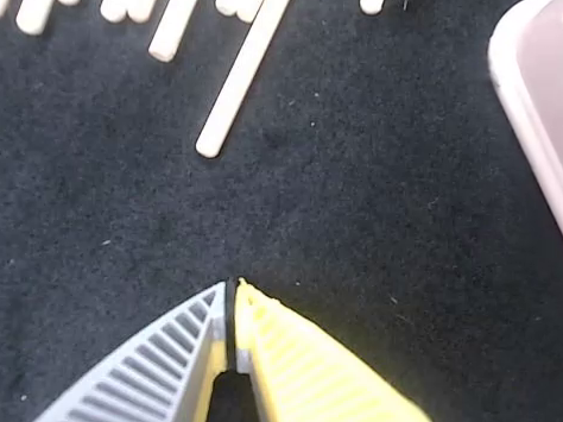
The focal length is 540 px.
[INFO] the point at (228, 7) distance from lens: 157 mm
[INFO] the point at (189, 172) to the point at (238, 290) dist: 36 mm
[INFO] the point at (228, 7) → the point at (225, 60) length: 16 mm
